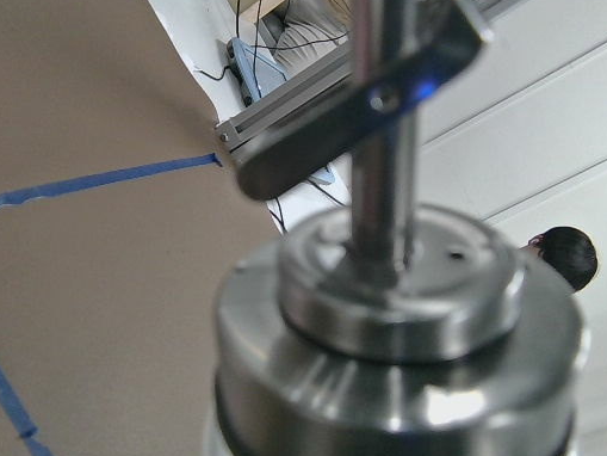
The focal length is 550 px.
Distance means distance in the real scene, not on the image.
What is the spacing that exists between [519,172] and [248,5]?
1.524 m

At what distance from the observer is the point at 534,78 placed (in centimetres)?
220.0

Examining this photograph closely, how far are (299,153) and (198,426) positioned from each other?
0.325 m

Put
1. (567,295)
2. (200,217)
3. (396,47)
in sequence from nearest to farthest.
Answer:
(396,47) < (567,295) < (200,217)

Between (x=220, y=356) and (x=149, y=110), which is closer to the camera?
(x=220, y=356)

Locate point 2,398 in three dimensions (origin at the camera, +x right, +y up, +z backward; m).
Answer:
(-0.156, -0.088, -0.289)

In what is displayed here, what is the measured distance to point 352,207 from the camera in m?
0.137

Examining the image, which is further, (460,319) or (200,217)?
(200,217)

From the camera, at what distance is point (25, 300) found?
12.92 inches

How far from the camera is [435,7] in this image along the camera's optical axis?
0.370 feet

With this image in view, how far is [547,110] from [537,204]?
1.295ft

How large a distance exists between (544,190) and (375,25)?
7.912 feet

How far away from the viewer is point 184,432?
0.384 meters

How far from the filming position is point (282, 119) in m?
0.598

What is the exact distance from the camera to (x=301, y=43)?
151.3 centimetres

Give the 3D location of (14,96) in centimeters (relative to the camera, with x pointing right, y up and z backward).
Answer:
(-20.6, 9.4, -39.9)

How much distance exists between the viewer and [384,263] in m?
0.134

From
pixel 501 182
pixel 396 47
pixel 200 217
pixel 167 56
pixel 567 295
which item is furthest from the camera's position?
pixel 501 182

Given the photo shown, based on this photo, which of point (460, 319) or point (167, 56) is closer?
point (460, 319)

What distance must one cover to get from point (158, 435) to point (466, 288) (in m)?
0.299

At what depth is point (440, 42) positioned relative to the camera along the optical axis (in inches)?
4.47

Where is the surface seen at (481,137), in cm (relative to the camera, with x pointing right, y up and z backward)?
(75.5, 38.3, -232.5)

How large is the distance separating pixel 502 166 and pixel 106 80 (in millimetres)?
2098
